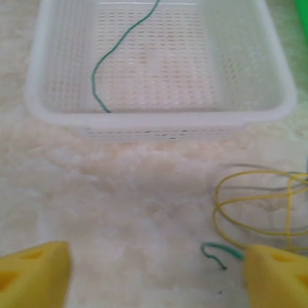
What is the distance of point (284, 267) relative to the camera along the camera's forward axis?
7.3 cm

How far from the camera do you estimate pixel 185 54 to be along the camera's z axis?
1.402ft

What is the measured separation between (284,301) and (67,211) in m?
0.279

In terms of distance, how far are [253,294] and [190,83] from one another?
34.8 centimetres

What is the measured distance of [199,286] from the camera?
0.283 m

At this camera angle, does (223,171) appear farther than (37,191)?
Yes

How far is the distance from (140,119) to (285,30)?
377 mm

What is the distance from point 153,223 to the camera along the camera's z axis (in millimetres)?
311

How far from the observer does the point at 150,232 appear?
30.6cm

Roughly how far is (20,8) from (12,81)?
164mm

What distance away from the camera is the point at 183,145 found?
360mm

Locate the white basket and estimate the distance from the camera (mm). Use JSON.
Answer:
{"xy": [160, 116], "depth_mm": 251}

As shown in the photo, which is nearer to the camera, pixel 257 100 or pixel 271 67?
pixel 271 67

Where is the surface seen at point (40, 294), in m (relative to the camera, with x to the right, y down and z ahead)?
(-0.030, 0.037, 0.072)

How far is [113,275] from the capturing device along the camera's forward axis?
28.4 centimetres

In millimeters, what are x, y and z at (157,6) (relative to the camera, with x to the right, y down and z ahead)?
(6, -254, 476)

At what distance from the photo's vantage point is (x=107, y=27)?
0.447 metres

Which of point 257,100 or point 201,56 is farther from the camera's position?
point 201,56
